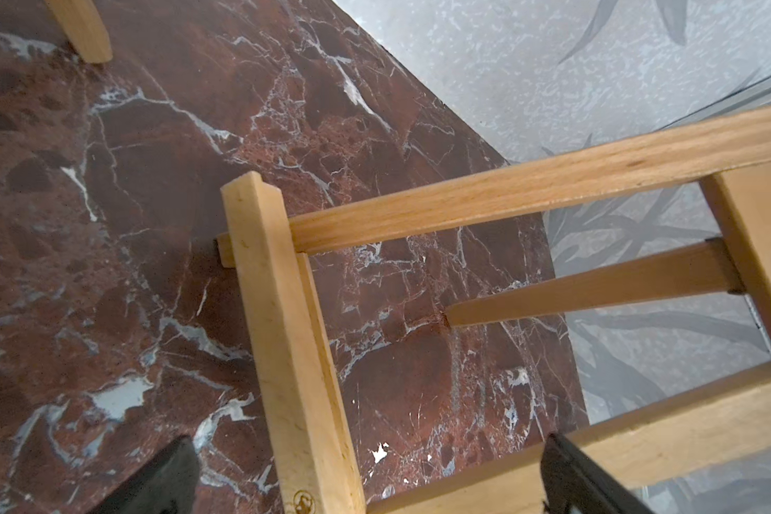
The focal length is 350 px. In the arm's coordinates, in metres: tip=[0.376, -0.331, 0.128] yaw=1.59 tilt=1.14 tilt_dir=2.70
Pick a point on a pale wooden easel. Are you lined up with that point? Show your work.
Pale wooden easel: at (293, 376)
Going straight down, the gripper lands at: (204, 452)
Error right in the picture ~ 0.011 m
Error up in the picture ~ 0.027 m
Picture right, in the arm's axes = (cos(yaw), sin(yaw)) = (cos(1.59), sin(1.59)) = (-0.019, 1.000)
Picture up, in the arm's axes = (-sin(yaw), cos(yaw)) = (-1.000, -0.019)
Move = error right * picture right + error up * picture up = 0.011 * (-0.019, 1.000) + 0.027 * (-1.000, -0.019) = (-0.027, 0.010) m
New position = tip + move = (0.376, -0.331) + (-0.027, 0.010) = (0.349, -0.321) m
Length of the move = sqrt((-0.027)**2 + 0.010**2) = 0.029 m
Lined up (within 0.02 m)? 0.029 >= 0.02, so no
